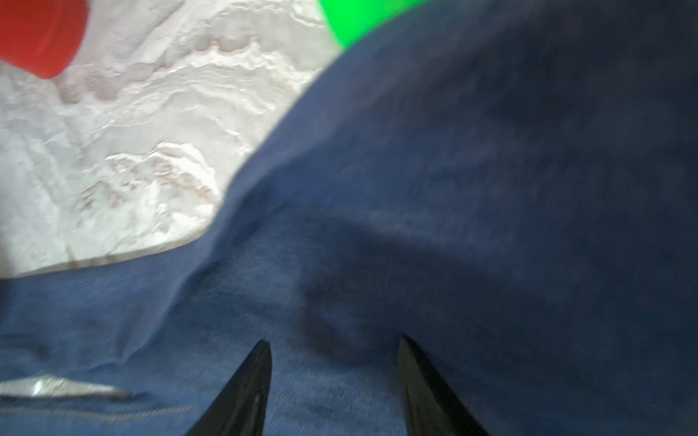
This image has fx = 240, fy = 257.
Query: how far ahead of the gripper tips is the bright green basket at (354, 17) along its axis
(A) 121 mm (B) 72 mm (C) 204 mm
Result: (A) 121 mm
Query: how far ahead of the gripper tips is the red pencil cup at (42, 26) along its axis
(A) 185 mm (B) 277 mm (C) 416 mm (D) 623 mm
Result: (A) 185 mm
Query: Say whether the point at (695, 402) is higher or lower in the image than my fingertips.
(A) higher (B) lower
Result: (B) lower
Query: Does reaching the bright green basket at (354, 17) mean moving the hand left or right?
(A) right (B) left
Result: (A) right
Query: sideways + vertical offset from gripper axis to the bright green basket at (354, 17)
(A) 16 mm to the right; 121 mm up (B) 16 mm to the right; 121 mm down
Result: (A) 16 mm to the right; 121 mm up
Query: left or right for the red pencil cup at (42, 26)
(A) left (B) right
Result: (A) left
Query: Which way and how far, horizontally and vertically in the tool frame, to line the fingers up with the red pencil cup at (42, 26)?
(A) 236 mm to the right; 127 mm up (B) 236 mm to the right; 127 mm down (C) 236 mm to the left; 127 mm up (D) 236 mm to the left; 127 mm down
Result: (C) 236 mm to the left; 127 mm up
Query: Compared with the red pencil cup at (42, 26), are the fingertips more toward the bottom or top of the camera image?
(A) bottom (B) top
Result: (A) bottom
